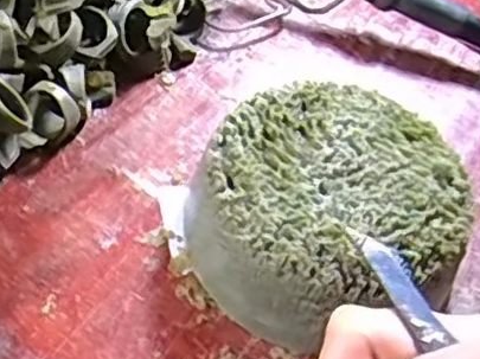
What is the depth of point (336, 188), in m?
0.27
